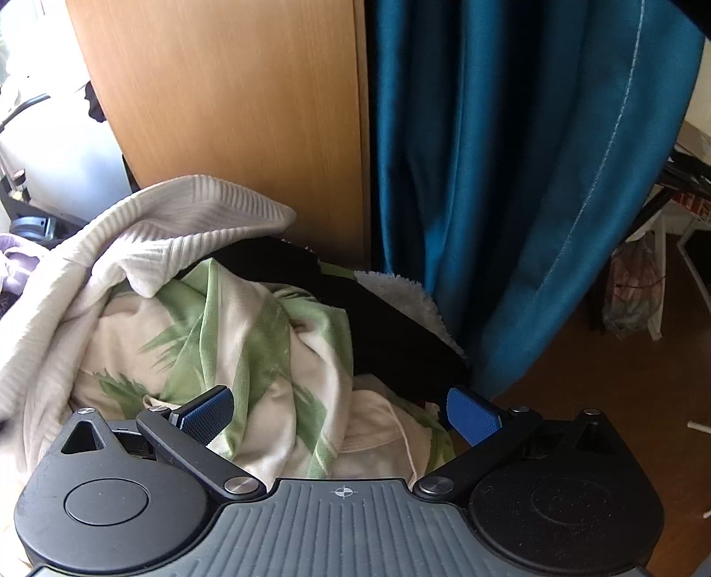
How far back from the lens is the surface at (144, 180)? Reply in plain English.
Along the camera's viewing axis, the surface at (144, 180) is 39.6 cm out.

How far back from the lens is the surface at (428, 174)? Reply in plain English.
Along the camera's viewing axis, the surface at (428, 174) is 40.3 cm out.

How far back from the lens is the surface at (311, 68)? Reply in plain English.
Along the camera's viewing axis, the surface at (311, 68) is 29.1 cm out.

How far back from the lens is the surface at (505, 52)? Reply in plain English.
Along the camera's viewing axis, the surface at (505, 52) is 17.2 cm out.

